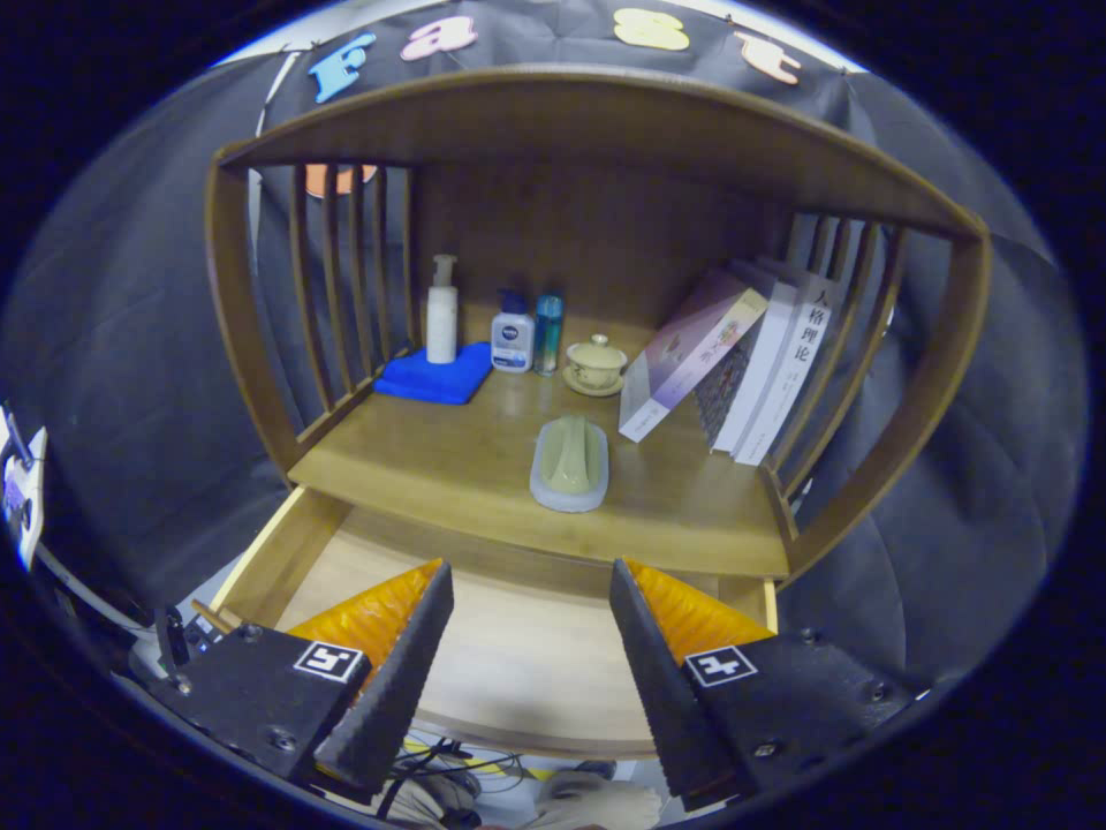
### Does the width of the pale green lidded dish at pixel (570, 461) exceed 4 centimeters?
Yes

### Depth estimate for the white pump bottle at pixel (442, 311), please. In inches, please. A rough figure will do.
20 inches

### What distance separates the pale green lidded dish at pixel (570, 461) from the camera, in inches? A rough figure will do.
13 inches

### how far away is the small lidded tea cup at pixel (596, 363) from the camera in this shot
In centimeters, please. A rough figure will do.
48 centimeters

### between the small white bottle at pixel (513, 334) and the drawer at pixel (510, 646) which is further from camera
The small white bottle

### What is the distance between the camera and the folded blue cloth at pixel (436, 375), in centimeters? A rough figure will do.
49 centimeters

